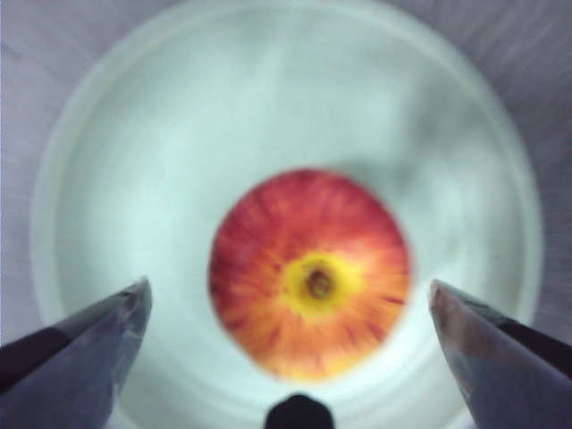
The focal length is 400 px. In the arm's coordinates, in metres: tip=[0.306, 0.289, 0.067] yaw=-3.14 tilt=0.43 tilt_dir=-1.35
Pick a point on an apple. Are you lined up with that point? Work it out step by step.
Apple: at (309, 273)
Going straight down, the gripper lands at: (292, 291)
Offset right in the picture ≈ 0.006 m
Offset up in the picture ≈ 0.008 m
Picture right, in the arm's axes = (cos(yaw), sin(yaw)) = (cos(-3.14), sin(-3.14)) = (-1.000, -0.002)
Picture up, in the arm's axes = (-sin(yaw), cos(yaw)) = (0.002, -1.000)
Move = offset right * picture right + offset up * picture up = 0.006 * (-1.000, -0.002) + 0.008 * (0.002, -1.000) = (-0.006, -0.008) m
New position = tip + move = (0.306, 0.289) + (-0.006, -0.008) = (0.300, 0.281) m
Length of the move = sqrt((-0.006)^2 + (-0.008)^2) = 0.010 m
Lined up (within 0.02 m)? 0.010 < 0.02, so yes
